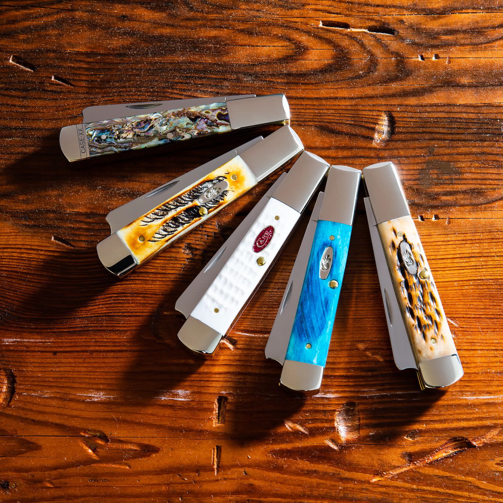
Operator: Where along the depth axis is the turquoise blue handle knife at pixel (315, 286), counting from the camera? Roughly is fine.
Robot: 225 millimetres.
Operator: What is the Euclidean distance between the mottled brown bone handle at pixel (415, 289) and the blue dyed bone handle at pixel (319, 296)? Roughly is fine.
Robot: 41 millimetres.
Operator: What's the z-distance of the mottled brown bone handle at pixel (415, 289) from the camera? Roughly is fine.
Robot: 222 millimetres.
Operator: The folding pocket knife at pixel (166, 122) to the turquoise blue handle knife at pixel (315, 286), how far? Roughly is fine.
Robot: 100 millimetres.
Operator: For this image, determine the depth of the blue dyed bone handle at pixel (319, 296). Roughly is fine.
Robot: 224 millimetres.
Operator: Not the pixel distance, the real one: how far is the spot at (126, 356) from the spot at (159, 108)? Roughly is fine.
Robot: 114 millimetres.
